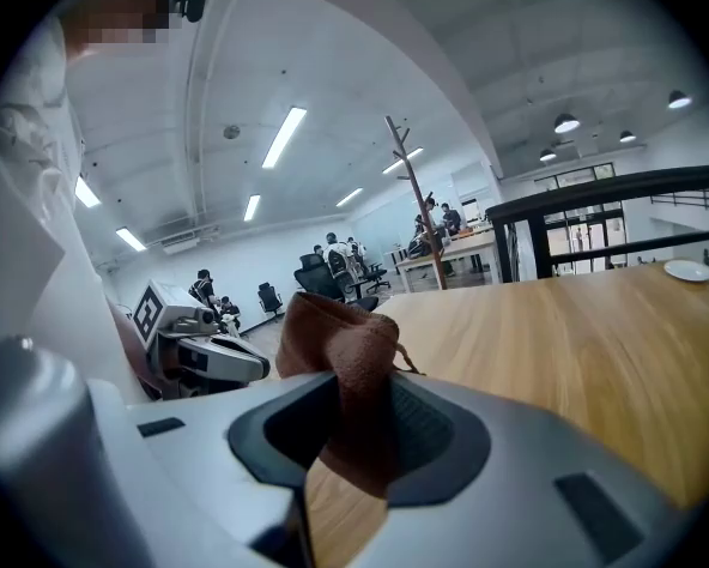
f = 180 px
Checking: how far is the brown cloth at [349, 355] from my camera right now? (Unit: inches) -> I'd say 4 inches.
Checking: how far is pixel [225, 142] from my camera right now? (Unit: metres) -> I'd say 2.26 metres.
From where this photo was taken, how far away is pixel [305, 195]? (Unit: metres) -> It's roughly 5.27 metres from the lens.
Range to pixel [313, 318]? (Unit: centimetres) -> Estimated at 12 centimetres.
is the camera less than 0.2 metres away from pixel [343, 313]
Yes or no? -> yes
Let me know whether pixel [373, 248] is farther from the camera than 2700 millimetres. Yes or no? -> yes
